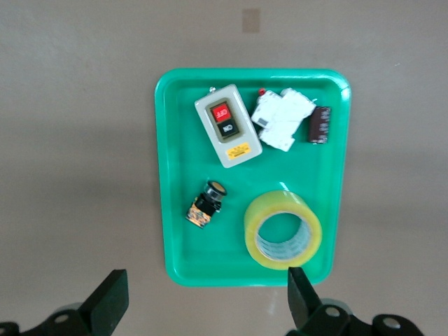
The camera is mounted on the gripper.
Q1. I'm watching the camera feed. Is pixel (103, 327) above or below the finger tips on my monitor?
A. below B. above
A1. A. below

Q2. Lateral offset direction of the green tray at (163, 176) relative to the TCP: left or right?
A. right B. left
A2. B. left

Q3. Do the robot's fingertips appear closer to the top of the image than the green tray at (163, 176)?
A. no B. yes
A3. A. no

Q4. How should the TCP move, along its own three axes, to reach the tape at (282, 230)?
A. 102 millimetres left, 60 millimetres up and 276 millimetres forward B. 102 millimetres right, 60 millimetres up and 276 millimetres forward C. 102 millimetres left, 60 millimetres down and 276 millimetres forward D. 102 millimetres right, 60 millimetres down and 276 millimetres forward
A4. D. 102 millimetres right, 60 millimetres down and 276 millimetres forward

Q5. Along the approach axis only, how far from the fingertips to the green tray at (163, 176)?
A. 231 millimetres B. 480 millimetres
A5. A. 231 millimetres

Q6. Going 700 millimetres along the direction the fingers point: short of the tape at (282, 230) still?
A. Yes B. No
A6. B. No

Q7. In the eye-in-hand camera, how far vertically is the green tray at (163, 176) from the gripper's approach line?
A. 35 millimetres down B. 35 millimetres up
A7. B. 35 millimetres up

